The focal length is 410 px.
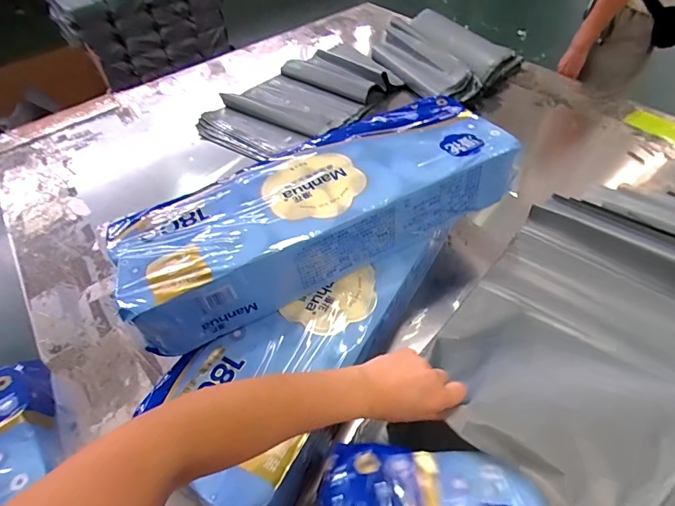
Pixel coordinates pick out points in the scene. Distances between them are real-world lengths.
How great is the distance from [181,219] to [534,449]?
0.512 meters

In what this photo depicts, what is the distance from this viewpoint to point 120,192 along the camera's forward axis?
3.094 feet

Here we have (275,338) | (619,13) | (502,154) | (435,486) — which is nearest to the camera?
(435,486)

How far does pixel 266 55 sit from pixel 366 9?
43.8 cm

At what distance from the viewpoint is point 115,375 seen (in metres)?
0.628

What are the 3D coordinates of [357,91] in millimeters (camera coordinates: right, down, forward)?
(53, -441, 1123)

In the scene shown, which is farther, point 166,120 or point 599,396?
point 166,120

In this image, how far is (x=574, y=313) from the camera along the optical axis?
27.00 inches

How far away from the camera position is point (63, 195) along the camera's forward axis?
34.00 inches

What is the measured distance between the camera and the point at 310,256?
1.764 ft

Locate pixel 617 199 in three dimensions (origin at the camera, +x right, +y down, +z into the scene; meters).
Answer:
(0.551, -0.106, 0.810)

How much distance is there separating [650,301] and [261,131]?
878 mm

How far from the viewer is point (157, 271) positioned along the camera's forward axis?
1.647 ft

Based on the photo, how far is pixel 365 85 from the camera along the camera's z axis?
1113 millimetres

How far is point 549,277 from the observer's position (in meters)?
0.707

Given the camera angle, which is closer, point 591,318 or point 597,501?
point 597,501

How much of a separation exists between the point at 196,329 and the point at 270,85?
91.2cm

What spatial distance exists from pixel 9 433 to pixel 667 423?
0.703 metres

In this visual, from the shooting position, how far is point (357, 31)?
60.40 inches

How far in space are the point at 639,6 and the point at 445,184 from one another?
1.000 m

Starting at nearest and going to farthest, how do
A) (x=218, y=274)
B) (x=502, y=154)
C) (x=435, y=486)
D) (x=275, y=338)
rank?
(x=435, y=486) < (x=218, y=274) < (x=275, y=338) < (x=502, y=154)

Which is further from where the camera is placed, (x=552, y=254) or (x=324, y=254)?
(x=552, y=254)

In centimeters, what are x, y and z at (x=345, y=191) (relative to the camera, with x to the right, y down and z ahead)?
(1.1, -8.5, 56.9)
